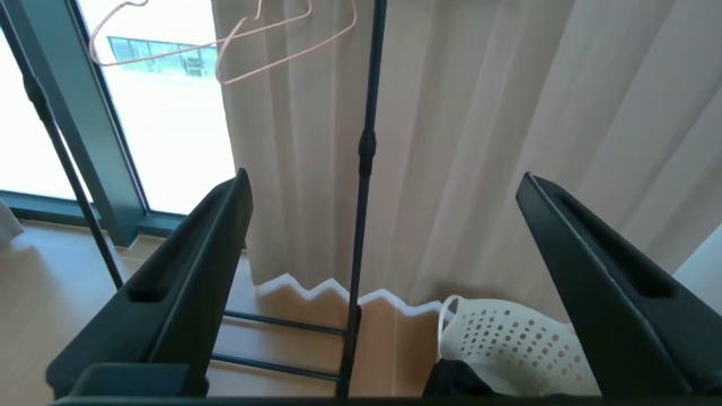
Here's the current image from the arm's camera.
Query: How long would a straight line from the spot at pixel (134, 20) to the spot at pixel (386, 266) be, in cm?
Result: 113.9cm.
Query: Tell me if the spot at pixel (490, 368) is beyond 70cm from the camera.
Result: Yes.
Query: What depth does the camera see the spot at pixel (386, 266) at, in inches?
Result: 53.0in.
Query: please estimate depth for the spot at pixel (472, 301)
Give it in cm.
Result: 103.2cm.
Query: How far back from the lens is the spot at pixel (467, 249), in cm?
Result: 119.7cm.
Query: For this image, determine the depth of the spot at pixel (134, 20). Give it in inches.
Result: 43.5in.
